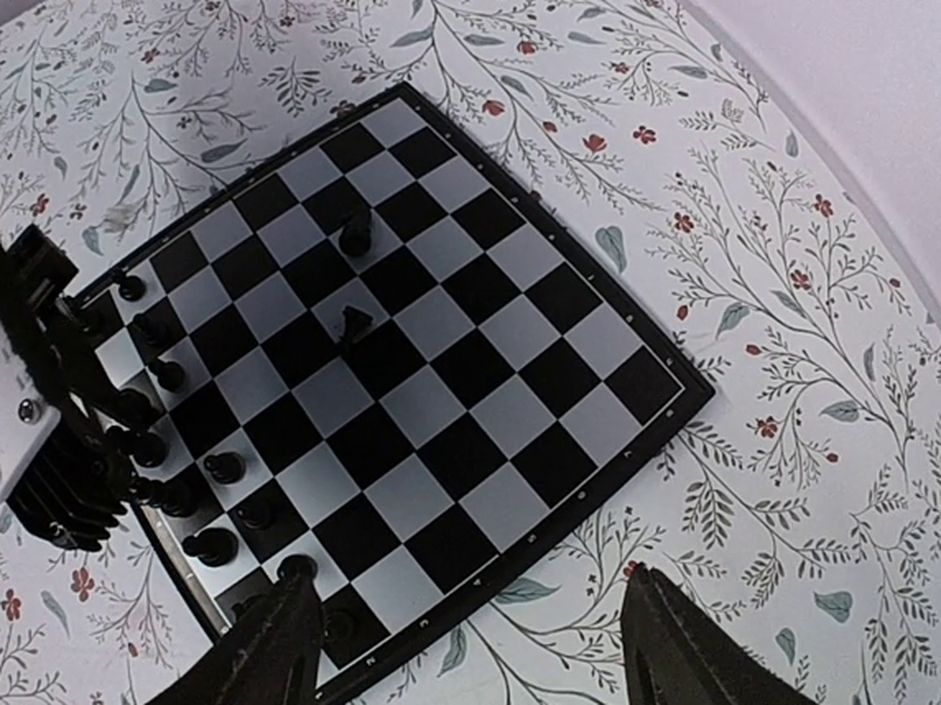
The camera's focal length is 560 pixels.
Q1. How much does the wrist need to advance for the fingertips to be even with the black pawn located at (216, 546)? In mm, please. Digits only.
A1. 103

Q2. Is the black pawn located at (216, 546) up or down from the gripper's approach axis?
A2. down

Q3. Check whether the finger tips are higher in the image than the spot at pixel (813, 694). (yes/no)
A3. yes

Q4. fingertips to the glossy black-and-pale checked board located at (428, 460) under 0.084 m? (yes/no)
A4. no

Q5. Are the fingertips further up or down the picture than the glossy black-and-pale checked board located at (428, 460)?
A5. down

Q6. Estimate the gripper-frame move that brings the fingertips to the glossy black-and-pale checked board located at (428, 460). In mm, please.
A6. left 17, down 87, forward 146

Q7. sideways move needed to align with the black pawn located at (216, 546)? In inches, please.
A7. left 4.6

